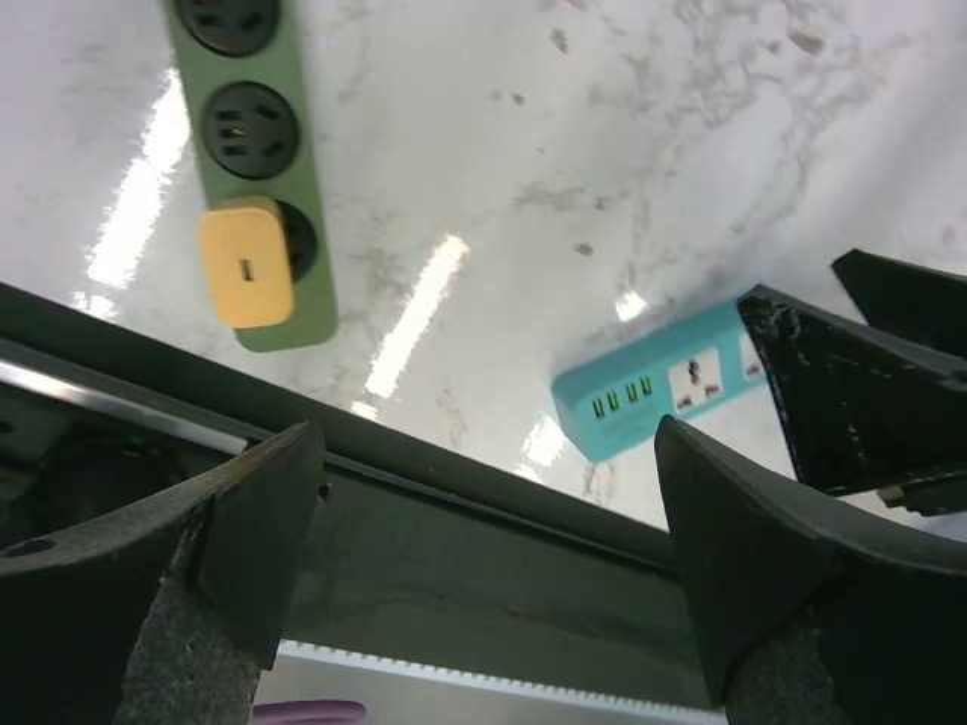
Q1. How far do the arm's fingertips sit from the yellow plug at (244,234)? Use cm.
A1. 11.9 cm

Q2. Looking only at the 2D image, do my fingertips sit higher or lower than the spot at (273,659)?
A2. higher

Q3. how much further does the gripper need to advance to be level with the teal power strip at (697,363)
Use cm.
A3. 14.0 cm

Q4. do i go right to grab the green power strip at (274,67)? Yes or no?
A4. no

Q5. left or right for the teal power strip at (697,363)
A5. right

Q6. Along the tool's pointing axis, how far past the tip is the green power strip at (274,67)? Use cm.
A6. 15.2 cm

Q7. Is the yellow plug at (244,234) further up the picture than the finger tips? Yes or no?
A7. yes

